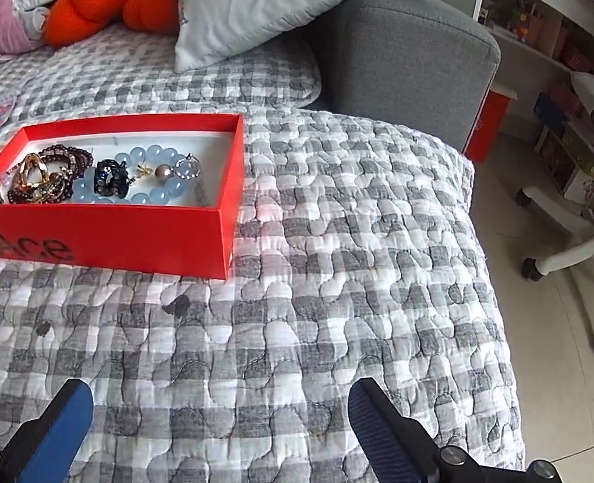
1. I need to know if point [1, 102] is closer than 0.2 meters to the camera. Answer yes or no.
No
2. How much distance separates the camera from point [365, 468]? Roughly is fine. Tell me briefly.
0.15 meters or so.
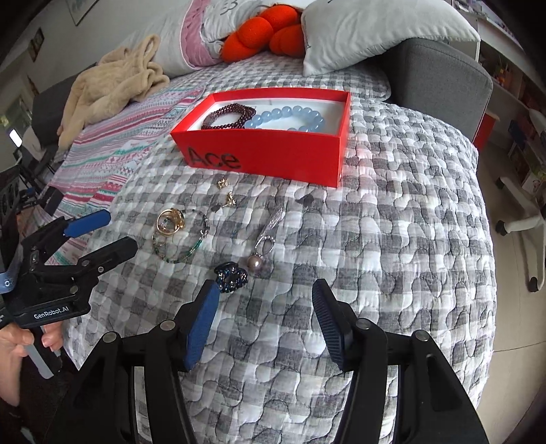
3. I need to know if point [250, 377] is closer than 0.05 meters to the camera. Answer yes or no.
No
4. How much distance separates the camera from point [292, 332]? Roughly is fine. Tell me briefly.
0.13 meters or so.
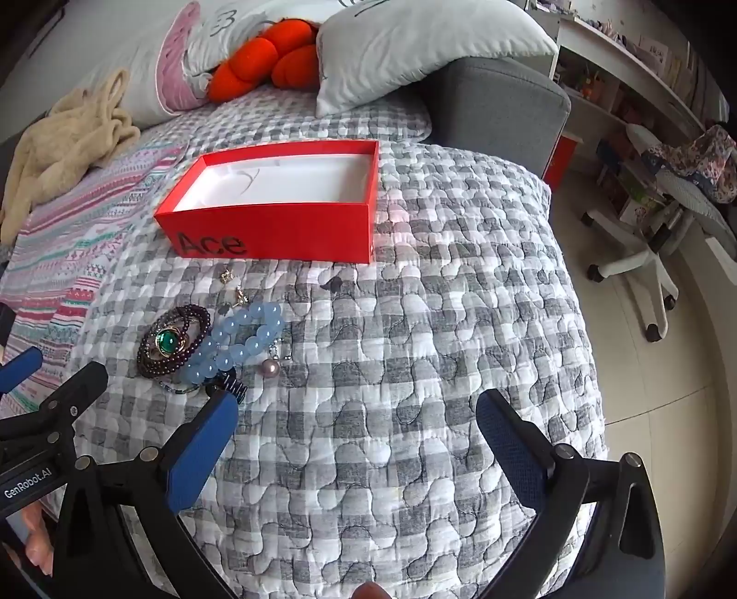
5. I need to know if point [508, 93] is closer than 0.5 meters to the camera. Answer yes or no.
Yes
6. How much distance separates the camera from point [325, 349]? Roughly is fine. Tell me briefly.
0.18 meters or so.
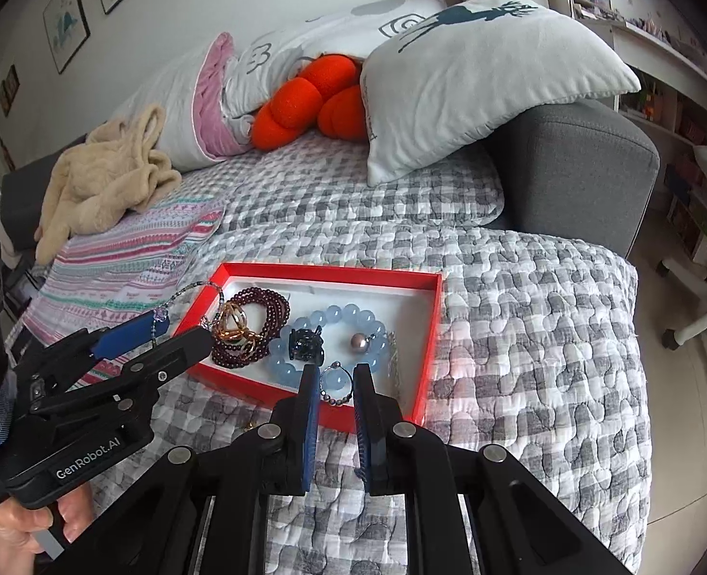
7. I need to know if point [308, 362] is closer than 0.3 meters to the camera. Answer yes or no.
Yes
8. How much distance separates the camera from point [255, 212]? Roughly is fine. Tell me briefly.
0.45 meters or so.
